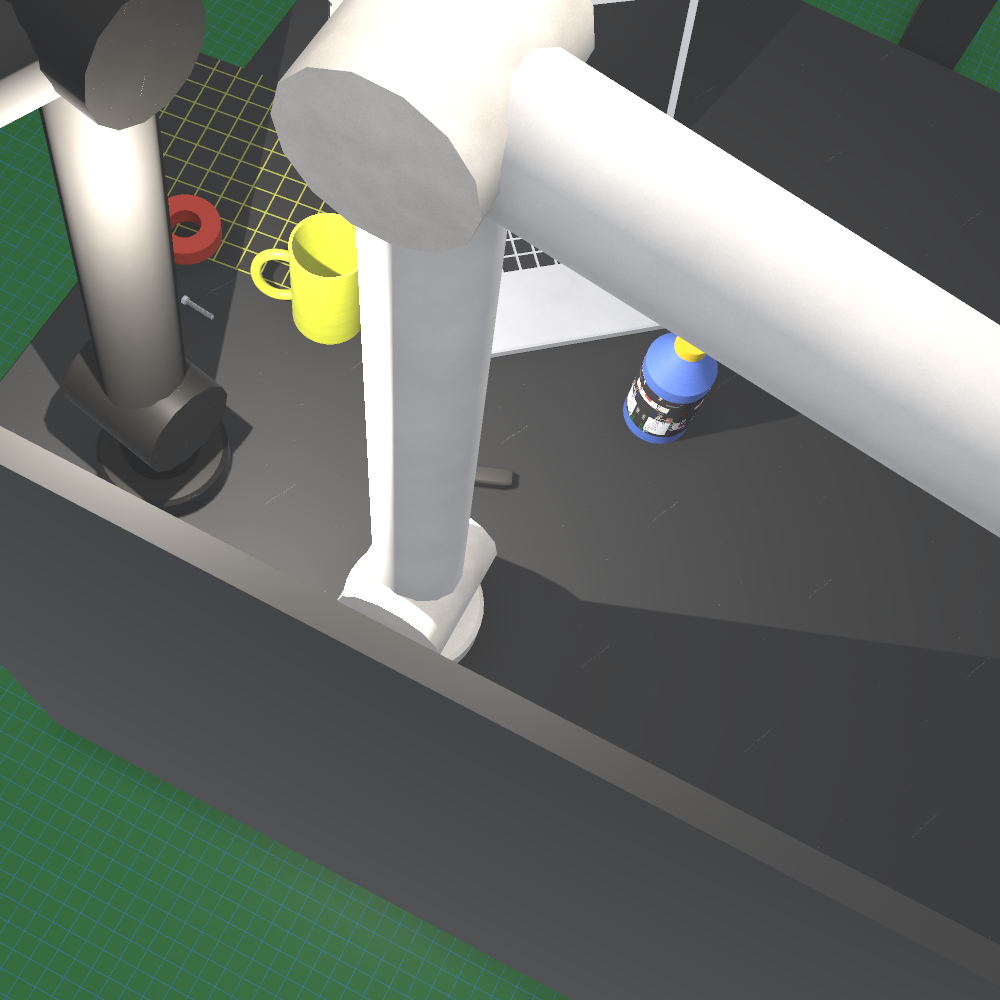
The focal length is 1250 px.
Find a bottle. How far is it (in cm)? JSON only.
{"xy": [668, 389], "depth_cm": 112.4}
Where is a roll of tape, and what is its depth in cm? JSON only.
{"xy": [206, 234], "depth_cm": 122.5}
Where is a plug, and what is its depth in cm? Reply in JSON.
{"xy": [493, 477], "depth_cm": 116.6}
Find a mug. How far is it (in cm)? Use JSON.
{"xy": [314, 295], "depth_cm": 113.8}
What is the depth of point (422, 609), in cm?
97.7
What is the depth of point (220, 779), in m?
1.47
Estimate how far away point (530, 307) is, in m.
1.25
